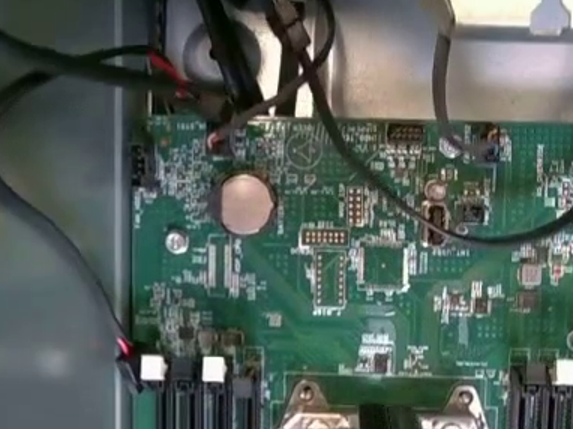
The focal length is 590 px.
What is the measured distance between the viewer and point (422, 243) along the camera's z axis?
7.94 inches

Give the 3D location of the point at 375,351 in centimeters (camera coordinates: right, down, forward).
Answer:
(3.2, 4.9, 20.5)

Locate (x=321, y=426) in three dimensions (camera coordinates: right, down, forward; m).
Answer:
(0.012, 0.073, 0.200)

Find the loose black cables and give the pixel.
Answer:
(89, 71)

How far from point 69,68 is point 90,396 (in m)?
0.106

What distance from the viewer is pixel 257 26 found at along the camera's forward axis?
0.227 meters

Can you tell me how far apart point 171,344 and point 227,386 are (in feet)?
0.087

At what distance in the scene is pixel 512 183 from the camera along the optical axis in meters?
0.198

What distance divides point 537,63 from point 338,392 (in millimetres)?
139

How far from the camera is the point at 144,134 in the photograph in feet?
0.692

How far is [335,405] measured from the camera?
0.676 feet

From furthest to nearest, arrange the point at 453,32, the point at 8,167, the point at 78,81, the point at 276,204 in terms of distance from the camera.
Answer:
the point at 276,204 > the point at 78,81 > the point at 8,167 > the point at 453,32

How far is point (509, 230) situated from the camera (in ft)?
0.648

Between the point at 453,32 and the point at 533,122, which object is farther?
the point at 533,122

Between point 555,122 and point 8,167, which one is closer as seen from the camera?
point 8,167

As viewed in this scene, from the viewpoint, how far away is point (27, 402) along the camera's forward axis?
0.154 metres

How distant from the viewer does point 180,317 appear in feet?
0.698

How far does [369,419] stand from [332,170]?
0.305 feet
